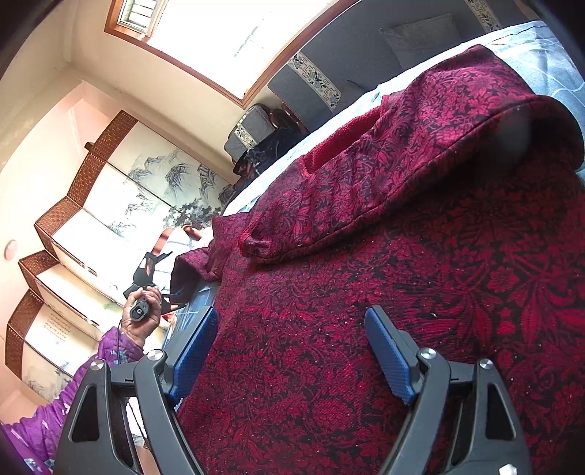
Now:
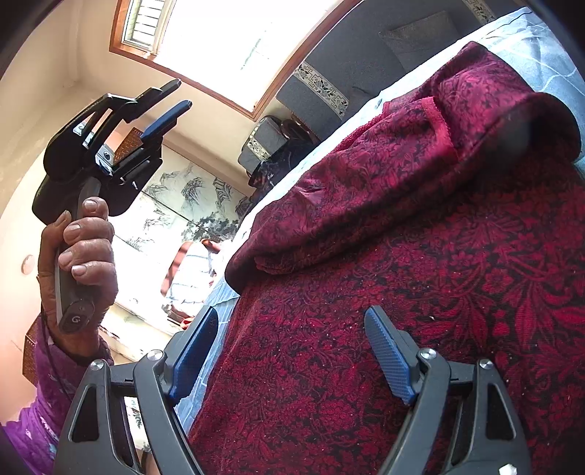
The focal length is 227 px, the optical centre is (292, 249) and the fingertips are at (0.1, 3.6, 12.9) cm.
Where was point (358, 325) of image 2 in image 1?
[354, 320]
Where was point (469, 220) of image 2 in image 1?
[472, 216]
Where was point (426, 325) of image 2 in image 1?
[428, 322]
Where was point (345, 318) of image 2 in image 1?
[339, 312]
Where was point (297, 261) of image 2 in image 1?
[286, 251]
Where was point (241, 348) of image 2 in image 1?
[225, 341]
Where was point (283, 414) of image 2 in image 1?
[272, 412]
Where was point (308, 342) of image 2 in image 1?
[298, 337]
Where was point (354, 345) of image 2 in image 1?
[350, 341]
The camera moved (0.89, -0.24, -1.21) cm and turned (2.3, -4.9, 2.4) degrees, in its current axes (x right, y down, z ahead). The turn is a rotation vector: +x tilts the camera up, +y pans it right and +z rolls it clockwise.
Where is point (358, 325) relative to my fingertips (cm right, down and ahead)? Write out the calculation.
Match in image 1: (354, 320)
Lens distortion: small
Without the rotation = (354, 320) rotated by (-2.3, 4.9, -2.4) degrees = (380, 329)
Parallax in x = 380 − 358 = 22 px
Pixels from centre = 380 − 292 = 88 px
Depth = (focal length × move right − pixels from centre × move ahead) / parallax = (227 × 0.89 − 88 × (-1.21)) / 22 = (202.03 − (-106.48)) / 22 = 308.51 / 22 = 14.0 cm
Right of the camera ≈ 4.4 cm
Down from the camera ≈ 5.0 cm
From the fingertips = (right, down, depth) − fingertips = (4.4, 5.0, 14.0) − (0.1, 3.6, 12.9) = (4.3, 1.4, 1.1) cm
Between the fingers? maybe
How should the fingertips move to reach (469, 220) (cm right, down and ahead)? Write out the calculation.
Match in image 1: (472, 216)
Lens distortion: too large to triangulate
Estimated depth ≈ 11.1 cm
Right of the camera ≈ 11.3 cm
Down from the camera ≈ -1.8 cm
From the fingertips = (right, down, depth) − fingertips = (11.3, -1.8, 11.1) − (0.1, 3.6, 12.9) = (11.2, -5.4, -1.8) cm
Between the fingers? no
